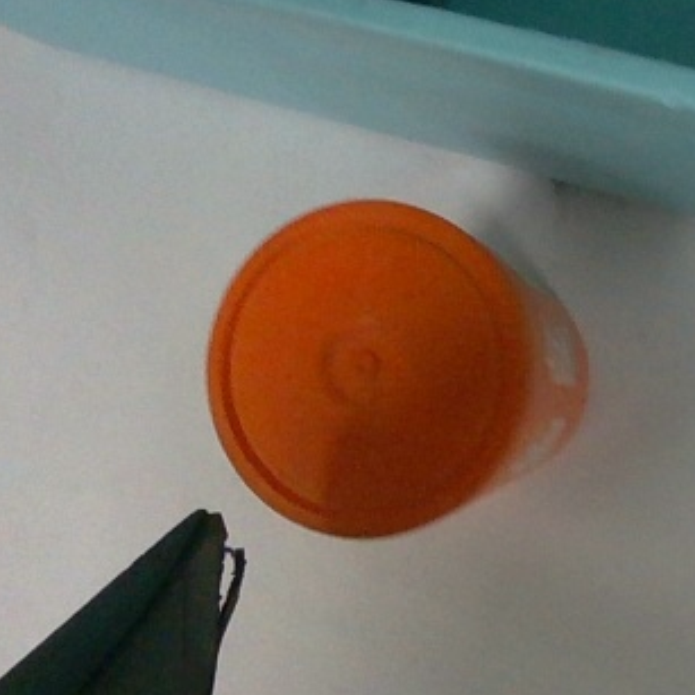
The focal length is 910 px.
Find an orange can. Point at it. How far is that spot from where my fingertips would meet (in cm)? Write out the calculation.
Where the fingertips would meet: at (552, 519), depth ~ 10.0 cm
Orange can: at (392, 374), depth ~ 12.3 cm
Forward = object depth - fingertip depth = 12.3 - 10.0 = 2.3 cm
Right of the fingertips ~ -2.0 cm
Down from the fingertips ~ -1.5 cm
Distance = sqrt(forward**2 + right**2 + down**2) = sqrt(2.3**2 + (-2.0)**2 + (-1.5)**2) = 3.4 cm
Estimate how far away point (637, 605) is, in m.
0.193
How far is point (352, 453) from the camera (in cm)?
12.3
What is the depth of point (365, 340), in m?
0.124
